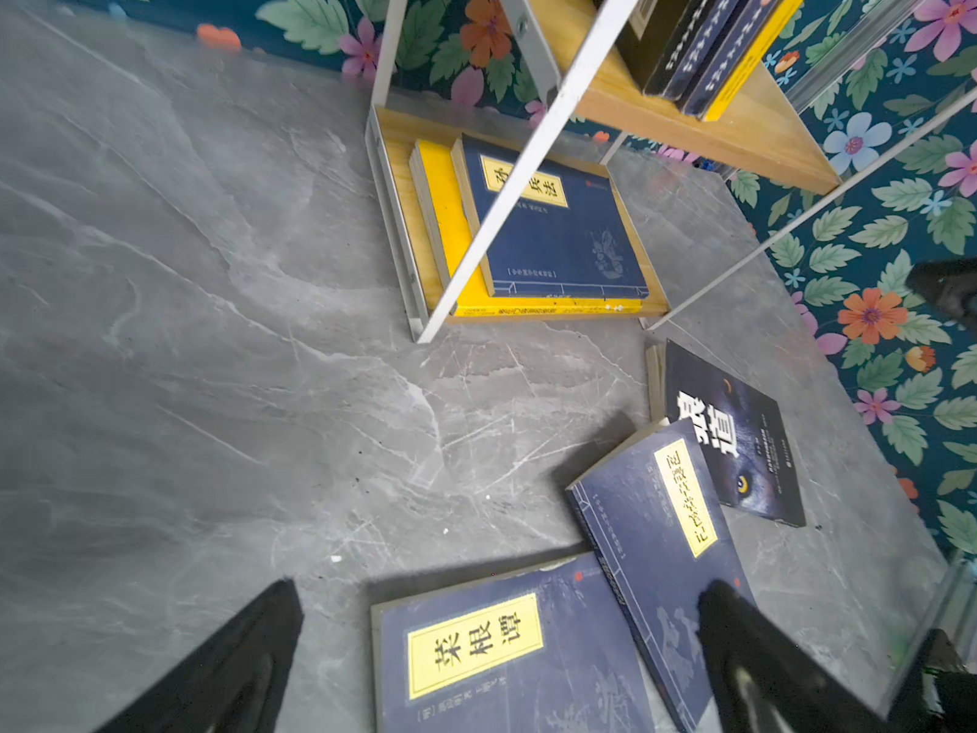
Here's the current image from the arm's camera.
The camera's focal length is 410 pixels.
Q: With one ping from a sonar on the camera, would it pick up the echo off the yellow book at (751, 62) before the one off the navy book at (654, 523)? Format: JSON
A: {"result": "yes"}
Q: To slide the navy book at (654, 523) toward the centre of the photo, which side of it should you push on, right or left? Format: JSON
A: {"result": "right"}
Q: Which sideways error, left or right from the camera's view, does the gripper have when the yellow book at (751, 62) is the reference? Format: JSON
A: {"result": "left"}
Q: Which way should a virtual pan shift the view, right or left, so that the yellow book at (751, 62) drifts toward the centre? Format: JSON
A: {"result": "right"}
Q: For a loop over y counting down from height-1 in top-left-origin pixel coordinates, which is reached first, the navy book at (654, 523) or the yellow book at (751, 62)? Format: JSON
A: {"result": "the navy book"}
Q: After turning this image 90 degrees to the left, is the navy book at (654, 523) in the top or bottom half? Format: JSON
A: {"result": "top"}
